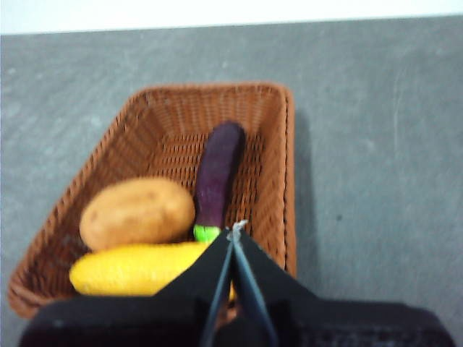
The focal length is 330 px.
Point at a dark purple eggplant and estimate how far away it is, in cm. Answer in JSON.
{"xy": [217, 173], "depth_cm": 31.2}
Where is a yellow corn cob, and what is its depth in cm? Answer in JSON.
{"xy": [134, 267], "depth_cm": 23.7}
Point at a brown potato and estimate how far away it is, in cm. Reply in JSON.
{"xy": [135, 213], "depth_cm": 25.4}
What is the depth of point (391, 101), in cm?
44.2
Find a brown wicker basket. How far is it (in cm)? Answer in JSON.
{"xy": [271, 155], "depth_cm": 32.7}
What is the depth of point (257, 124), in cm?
40.4
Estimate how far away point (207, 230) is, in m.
0.28
